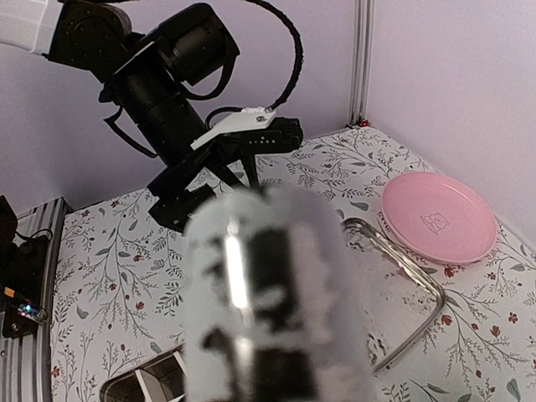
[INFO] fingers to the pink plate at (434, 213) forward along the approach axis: 291 mm.
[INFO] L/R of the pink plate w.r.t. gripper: Right.
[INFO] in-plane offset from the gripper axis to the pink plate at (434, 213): Right by 263 mm; down by 106 mm.
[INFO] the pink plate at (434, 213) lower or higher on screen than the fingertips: Higher.
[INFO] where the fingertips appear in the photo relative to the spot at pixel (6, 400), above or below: Above.
